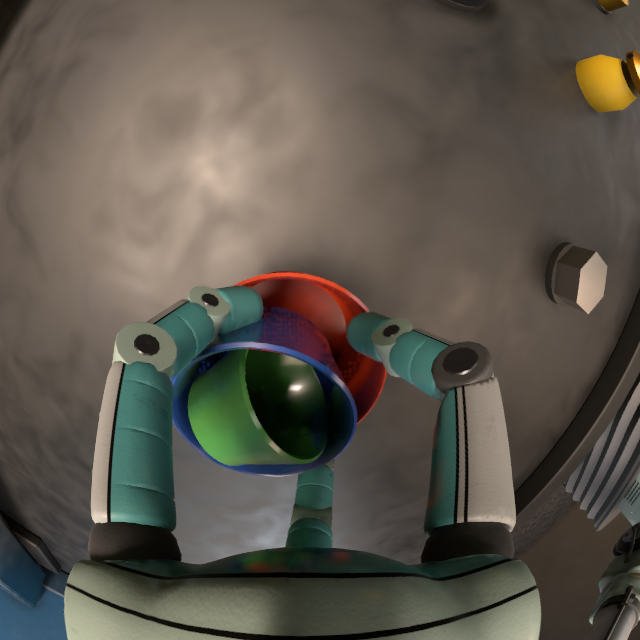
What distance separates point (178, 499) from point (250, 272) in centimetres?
24.1

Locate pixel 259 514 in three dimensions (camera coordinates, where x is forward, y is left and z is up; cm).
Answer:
(25.2, 6.2, -19.8)

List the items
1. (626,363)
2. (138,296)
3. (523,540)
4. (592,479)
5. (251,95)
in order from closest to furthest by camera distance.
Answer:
1. (251,95)
2. (138,296)
3. (626,363)
4. (592,479)
5. (523,540)

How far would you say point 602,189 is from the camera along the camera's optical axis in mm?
169

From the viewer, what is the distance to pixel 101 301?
0.535ft

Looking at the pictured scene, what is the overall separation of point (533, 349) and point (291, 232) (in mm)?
228

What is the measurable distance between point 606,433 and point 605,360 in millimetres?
236

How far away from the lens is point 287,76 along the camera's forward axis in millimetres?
130

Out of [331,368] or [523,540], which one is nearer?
[331,368]

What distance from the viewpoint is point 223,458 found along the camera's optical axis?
11.2 centimetres

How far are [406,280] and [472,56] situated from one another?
17.5 centimetres

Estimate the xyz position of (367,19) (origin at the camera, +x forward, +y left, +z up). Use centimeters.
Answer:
(11.7, -3.0, 19.1)

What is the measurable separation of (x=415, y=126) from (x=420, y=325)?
131 mm

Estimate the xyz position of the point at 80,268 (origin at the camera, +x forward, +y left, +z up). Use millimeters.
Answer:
(153, 163, 35)

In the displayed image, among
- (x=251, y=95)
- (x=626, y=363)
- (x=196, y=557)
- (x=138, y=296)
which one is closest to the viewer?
(x=251, y=95)

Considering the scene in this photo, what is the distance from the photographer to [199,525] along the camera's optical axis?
0.255m

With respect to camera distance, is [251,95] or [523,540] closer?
[251,95]

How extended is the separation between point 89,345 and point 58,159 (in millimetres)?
137

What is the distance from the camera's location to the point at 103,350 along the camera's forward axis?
0.574ft

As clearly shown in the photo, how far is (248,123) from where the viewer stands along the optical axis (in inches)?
5.45

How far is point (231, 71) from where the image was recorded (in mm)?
124

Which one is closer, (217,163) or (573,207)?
(217,163)

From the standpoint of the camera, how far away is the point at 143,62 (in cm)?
11.1
